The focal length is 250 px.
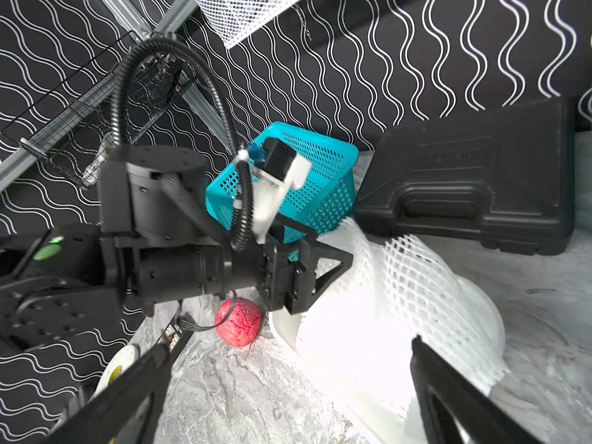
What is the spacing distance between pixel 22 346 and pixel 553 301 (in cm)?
44.3

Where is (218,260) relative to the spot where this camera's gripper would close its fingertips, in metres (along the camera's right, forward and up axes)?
(-0.063, 0.108, 0.019)

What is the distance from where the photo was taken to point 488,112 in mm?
344

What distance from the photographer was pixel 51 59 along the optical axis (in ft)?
1.649

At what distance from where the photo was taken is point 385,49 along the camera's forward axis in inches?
15.55

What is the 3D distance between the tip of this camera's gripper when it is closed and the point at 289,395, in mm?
294

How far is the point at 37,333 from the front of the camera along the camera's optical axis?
15.5 centimetres

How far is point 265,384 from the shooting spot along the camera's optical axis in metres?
0.365

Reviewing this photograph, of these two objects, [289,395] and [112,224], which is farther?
[289,395]

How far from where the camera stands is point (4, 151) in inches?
18.36

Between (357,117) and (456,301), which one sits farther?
(357,117)

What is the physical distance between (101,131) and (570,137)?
2.699 ft

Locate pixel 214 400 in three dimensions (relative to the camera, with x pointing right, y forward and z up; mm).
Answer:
(-128, 392, -261)

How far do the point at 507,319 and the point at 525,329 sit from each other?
0.015m

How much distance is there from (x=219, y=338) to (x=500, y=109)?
55.3cm

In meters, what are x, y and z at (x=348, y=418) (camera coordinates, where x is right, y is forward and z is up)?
(0.055, 0.265, -0.192)

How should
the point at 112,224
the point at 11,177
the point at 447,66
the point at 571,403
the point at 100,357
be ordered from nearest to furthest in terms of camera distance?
the point at 112,224, the point at 571,403, the point at 447,66, the point at 11,177, the point at 100,357

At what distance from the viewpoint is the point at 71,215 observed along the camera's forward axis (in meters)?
0.551

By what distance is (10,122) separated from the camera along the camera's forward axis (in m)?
0.468

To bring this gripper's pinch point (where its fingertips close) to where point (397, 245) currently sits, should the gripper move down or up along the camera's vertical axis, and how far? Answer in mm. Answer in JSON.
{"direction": "up", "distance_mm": 26}

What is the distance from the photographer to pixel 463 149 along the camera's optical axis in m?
0.331

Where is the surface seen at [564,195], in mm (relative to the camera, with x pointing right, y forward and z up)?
(257, 242, 23)

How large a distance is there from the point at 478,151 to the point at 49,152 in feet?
2.541

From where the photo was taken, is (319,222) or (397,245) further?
(319,222)

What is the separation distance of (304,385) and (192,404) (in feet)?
0.687

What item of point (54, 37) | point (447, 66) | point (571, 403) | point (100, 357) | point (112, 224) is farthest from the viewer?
point (100, 357)

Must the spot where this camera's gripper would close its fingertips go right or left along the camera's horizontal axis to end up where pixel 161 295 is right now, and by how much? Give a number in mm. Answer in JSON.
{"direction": "left", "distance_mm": 103}
